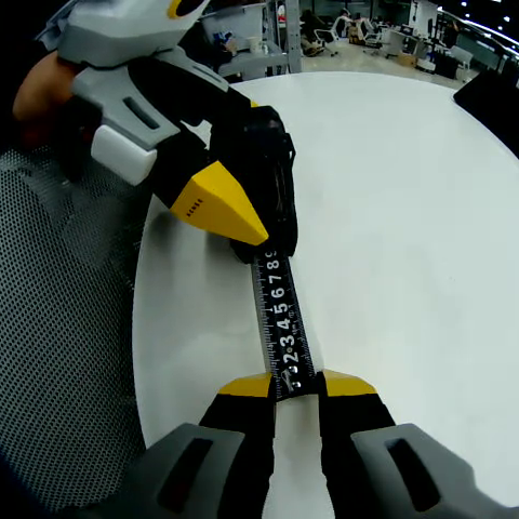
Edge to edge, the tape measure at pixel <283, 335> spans 25 mm.
